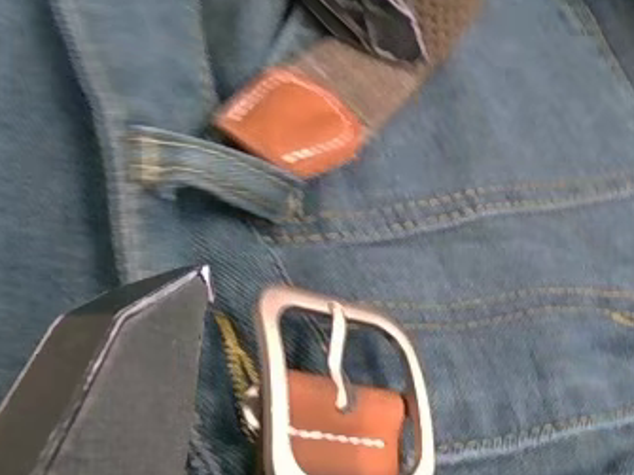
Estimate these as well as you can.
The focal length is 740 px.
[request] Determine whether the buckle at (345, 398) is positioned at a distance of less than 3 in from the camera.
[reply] nope
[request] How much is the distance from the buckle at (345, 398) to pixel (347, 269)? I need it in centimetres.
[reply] 4.6 cm
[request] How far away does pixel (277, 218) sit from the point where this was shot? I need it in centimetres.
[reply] 19.0 cm
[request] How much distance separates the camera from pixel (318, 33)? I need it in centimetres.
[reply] 23.8 cm
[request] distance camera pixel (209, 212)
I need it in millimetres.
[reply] 181 mm
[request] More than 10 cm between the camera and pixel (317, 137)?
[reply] yep
